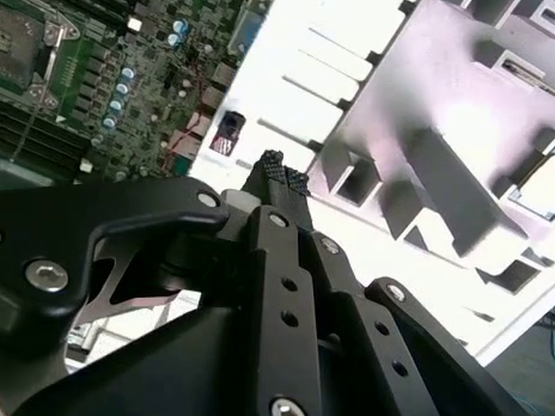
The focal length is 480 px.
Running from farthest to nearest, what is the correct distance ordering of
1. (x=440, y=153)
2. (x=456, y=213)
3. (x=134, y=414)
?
(x=440, y=153) → (x=456, y=213) → (x=134, y=414)

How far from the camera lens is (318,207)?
419 millimetres

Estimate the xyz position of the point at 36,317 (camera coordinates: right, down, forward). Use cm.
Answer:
(-3.4, 1.6, 6.4)

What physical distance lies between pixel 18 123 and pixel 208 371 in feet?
1.12

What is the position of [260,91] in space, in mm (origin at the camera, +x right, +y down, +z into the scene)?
(-7, -47, 192)

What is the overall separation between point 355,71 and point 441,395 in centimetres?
29.6

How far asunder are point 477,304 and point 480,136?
0.18 meters

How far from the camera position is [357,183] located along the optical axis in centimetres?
37.6

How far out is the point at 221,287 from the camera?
107 millimetres

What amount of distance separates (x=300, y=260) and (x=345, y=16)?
0.26 meters

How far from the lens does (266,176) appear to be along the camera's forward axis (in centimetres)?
15.3

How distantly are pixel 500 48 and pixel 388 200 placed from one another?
140 millimetres

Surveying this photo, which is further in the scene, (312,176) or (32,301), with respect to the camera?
(312,176)

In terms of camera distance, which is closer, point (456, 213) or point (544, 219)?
point (456, 213)

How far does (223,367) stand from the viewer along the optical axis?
7.5 centimetres

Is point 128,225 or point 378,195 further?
point 378,195

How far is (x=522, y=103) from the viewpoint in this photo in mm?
371

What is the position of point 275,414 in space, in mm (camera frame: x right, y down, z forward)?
(0, 27, 63)

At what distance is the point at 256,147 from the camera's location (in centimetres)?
38.8

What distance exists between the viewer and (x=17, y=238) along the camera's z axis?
7.3 cm

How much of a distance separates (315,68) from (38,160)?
226 millimetres

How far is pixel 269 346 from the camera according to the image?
0.07 m

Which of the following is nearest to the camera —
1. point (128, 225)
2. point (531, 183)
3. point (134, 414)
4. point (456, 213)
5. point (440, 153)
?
point (134, 414)
